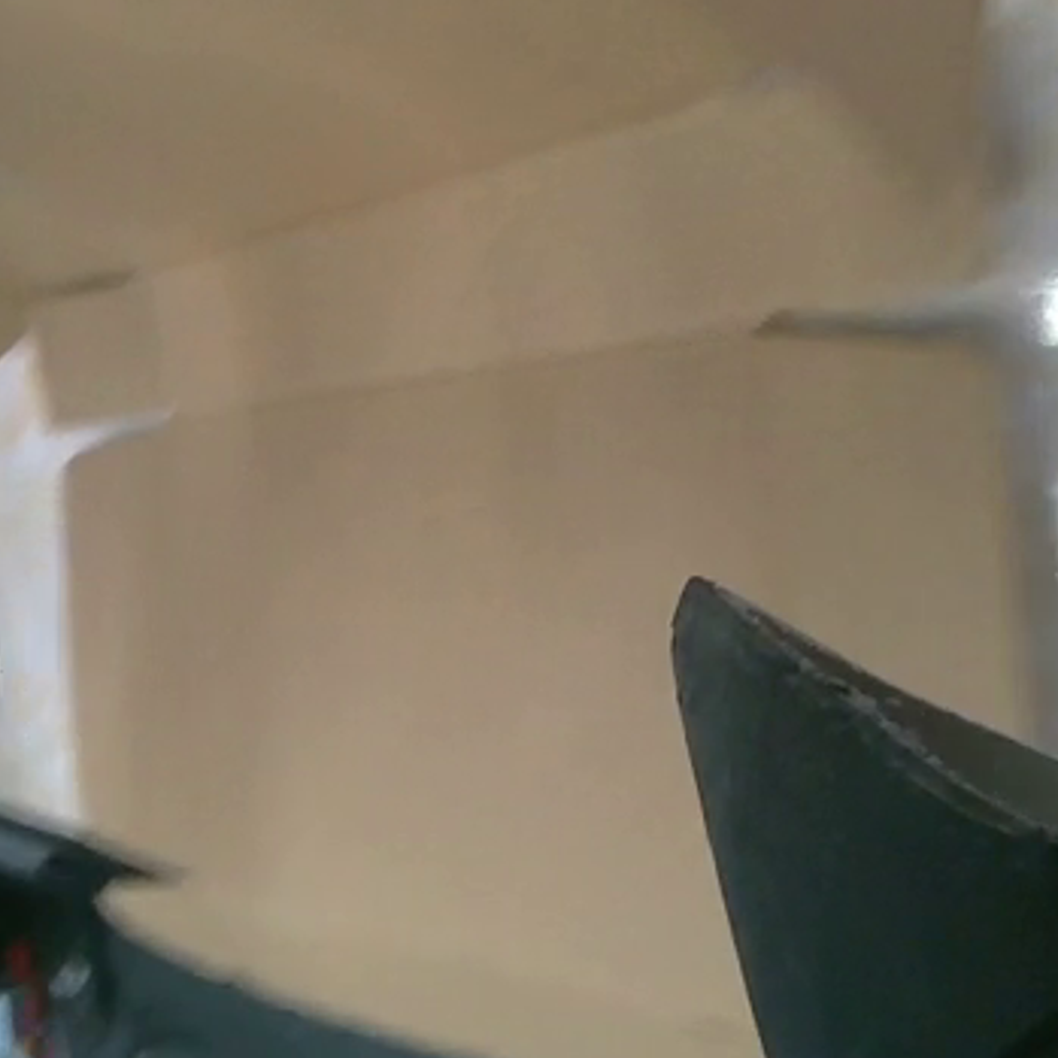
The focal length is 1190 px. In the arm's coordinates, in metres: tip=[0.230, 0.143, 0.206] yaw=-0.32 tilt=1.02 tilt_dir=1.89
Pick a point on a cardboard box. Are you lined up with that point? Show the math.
Cardboard box: pixel (386, 83)
Spot straight below the gripper: (889, 459)
Gap right in the image ≈ -0.117 m
Gap up in the image ≈ 0.094 m
Image right, in the arm's axes = (cos(yaw), sin(yaw)) = (cos(-0.32), sin(-0.32)) = (0.949, -0.315)
Image up, in the arm's axes = (-sin(yaw), cos(yaw)) = (0.315, 0.949)
Move = gap right × image right + gap up × image up = -0.117 × (0.949, -0.315) + 0.094 × (0.315, 0.949) = (-0.081, 0.126) m
Target = tip + move = (0.230, 0.143) + (-0.081, 0.126) = (0.149, 0.269) m
Length of the move = √((-0.081)² + 0.126²) = 0.150 m
Lined up (within 0.02 m)? 0.150 ≥ 0.02, so no
